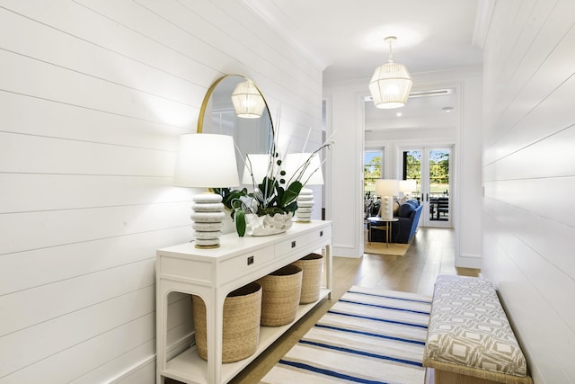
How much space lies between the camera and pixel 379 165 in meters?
9.94

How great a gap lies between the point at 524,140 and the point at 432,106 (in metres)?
6.20

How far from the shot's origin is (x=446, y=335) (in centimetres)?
165

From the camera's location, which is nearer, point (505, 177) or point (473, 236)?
point (505, 177)

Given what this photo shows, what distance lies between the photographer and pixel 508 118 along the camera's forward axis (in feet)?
6.62

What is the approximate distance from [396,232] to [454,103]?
273 cm

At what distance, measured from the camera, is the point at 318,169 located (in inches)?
132

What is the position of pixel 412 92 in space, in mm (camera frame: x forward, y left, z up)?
(4914, -1674, 1332)

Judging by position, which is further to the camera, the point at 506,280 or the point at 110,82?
the point at 506,280

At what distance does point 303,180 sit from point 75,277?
2130 millimetres

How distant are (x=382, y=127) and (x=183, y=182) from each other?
7.87m

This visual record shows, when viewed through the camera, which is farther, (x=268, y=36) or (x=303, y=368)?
(x=268, y=36)

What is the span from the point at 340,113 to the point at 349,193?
1147 mm

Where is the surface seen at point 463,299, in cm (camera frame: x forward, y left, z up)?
(213, -102, -62)

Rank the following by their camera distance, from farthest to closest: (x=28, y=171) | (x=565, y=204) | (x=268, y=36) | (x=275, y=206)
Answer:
(x=268, y=36), (x=275, y=206), (x=28, y=171), (x=565, y=204)

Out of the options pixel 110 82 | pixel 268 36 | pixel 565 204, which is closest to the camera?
pixel 565 204

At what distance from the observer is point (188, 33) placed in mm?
2227

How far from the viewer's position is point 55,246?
1.49 metres

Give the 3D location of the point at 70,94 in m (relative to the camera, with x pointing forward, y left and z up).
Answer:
(1.54, 0.91, 0.41)

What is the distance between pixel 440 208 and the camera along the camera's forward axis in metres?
9.57

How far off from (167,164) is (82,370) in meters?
1.07

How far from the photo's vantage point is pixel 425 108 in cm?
746

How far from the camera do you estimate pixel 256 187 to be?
279cm
